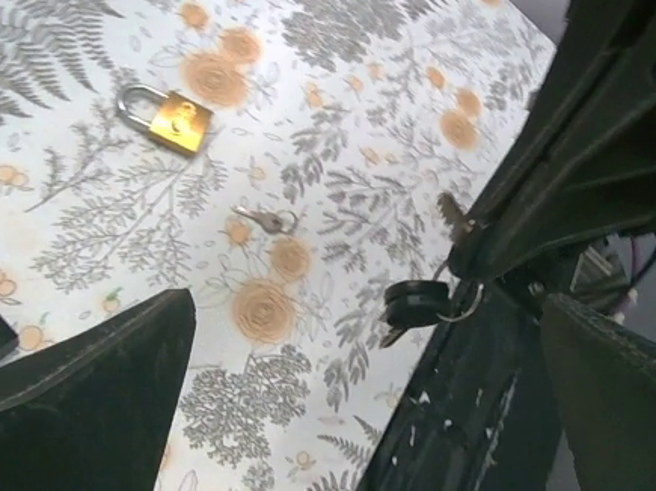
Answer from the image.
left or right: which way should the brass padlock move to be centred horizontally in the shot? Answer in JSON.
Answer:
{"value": "right"}
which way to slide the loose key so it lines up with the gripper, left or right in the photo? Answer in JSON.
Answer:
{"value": "right"}
